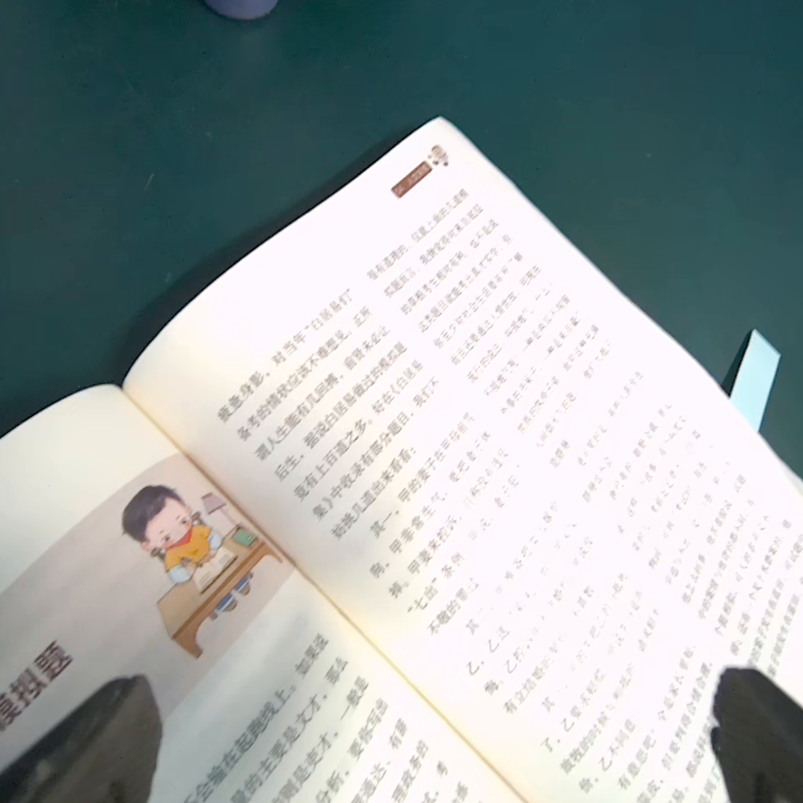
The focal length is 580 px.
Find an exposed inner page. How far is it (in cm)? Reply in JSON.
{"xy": [495, 463], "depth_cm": 20.1}
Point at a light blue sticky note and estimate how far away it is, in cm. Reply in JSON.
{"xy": [760, 358], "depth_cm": 26.8}
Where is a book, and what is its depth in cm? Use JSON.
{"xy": [375, 570], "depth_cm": 17.8}
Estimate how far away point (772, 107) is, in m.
0.32
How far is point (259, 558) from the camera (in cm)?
17.0
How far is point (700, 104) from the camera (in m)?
0.30
